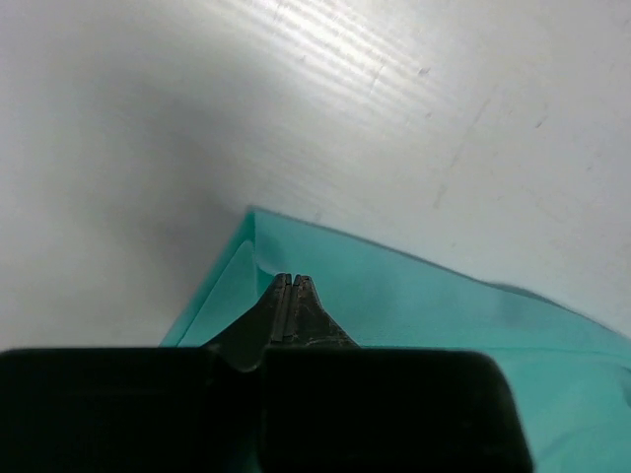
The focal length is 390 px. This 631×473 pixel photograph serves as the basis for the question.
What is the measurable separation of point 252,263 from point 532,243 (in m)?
0.159

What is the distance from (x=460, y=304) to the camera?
22.9cm

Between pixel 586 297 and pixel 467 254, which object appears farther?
pixel 586 297

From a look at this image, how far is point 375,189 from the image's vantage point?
0.193 metres

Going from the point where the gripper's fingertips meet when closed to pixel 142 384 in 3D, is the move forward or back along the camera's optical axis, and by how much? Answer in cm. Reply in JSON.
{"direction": "back", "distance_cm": 11.7}

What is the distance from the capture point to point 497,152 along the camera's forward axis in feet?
0.633

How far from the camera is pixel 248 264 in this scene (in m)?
0.201

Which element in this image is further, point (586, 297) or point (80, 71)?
point (586, 297)

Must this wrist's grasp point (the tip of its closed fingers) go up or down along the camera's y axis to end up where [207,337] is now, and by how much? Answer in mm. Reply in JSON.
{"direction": "down", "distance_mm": 38}

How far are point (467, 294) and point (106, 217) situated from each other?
199 mm

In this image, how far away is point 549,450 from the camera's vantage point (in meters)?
0.302

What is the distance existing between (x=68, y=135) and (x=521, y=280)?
9.81 inches

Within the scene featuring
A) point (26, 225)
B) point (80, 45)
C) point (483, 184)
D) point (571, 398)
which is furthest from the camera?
point (571, 398)

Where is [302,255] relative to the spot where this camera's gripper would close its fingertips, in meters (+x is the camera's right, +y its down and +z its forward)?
(0.002, -0.009, 0.053)

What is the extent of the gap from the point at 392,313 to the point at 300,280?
4.31 inches

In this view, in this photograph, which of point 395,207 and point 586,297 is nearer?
point 395,207

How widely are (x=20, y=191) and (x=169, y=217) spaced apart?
0.211 ft

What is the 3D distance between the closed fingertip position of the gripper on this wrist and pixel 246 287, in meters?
0.064

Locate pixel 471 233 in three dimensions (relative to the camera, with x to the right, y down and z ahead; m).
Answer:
(0.090, -0.004, 0.211)

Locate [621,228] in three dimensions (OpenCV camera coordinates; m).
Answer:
(0.184, -0.007, 0.224)

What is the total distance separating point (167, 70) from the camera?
6.22 inches

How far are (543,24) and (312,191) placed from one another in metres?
0.127

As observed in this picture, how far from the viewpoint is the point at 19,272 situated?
7.32 inches

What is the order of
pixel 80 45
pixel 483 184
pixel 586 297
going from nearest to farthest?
pixel 80 45 < pixel 483 184 < pixel 586 297

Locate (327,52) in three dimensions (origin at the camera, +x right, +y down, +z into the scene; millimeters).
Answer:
(8, -80, 163)

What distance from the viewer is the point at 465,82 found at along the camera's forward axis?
0.578 feet

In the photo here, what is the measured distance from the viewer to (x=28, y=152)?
0.164 meters
